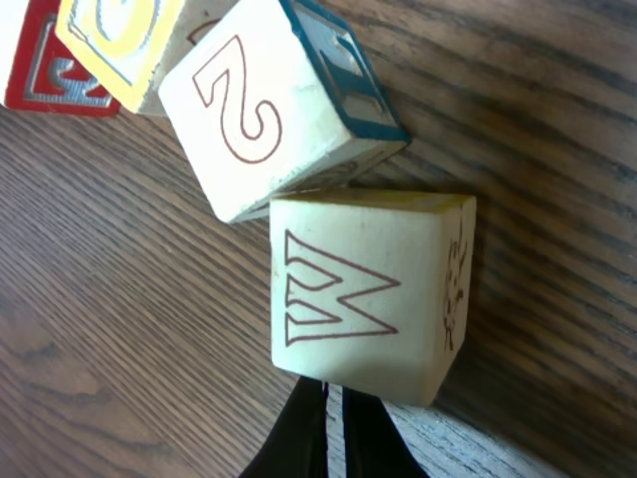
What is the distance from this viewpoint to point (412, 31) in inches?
3.35

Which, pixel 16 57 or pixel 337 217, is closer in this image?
pixel 337 217

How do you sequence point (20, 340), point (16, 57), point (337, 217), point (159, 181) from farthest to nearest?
1. point (20, 340)
2. point (159, 181)
3. point (16, 57)
4. point (337, 217)

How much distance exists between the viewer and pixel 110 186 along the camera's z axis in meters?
0.14

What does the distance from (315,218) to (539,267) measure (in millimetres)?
45

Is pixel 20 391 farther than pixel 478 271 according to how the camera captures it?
Yes

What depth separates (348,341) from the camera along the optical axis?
7.1 centimetres

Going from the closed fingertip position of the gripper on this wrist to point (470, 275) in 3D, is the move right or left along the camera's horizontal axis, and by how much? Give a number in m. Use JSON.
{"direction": "right", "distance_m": 0.025}

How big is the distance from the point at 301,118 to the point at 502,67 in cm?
4.1

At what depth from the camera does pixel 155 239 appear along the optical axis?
0.13 metres

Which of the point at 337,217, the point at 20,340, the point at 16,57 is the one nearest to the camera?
the point at 337,217

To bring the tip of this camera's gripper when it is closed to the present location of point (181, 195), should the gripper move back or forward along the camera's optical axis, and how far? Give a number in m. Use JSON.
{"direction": "forward", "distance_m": 0.030}

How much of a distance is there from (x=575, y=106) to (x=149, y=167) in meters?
0.11

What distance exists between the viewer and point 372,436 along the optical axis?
0.07 metres

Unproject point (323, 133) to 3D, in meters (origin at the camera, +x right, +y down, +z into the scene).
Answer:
(0.001, -0.016, 0.066)

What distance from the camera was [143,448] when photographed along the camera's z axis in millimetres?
155

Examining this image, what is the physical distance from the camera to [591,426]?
8.1cm

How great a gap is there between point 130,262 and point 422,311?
0.11m

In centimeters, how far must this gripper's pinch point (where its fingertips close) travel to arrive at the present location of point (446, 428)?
2.5

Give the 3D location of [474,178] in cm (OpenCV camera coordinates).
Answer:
(3.1, -1.2, 8.4)

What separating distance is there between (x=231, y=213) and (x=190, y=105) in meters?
0.02

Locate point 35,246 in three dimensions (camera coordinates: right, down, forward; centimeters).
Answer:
(-10.6, 0.3, 16.7)

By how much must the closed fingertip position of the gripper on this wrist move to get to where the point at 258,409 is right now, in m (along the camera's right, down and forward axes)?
(-0.023, 0.014, 0.029)

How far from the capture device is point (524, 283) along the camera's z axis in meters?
0.08

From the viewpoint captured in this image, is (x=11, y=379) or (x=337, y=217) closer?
(x=337, y=217)

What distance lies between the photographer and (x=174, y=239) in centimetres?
12.9

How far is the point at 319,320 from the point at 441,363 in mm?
22
